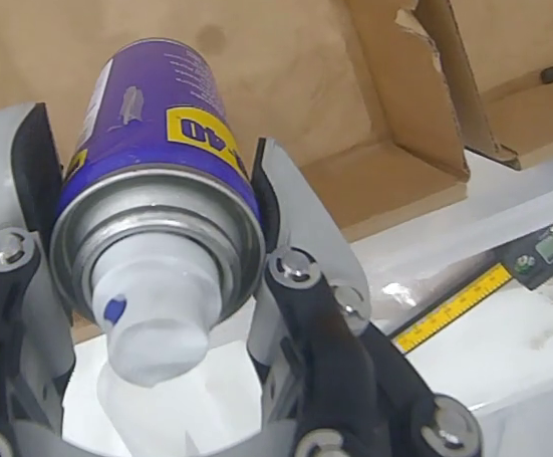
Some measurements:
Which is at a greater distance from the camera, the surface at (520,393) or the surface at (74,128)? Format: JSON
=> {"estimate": "surface at (520,393)"}
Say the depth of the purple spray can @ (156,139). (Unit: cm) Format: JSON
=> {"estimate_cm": 9.9}
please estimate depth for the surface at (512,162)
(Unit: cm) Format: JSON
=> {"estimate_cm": 21.7}
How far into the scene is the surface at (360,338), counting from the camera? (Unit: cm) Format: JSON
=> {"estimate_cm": 9.8}
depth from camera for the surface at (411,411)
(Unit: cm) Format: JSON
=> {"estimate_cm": 8.5}
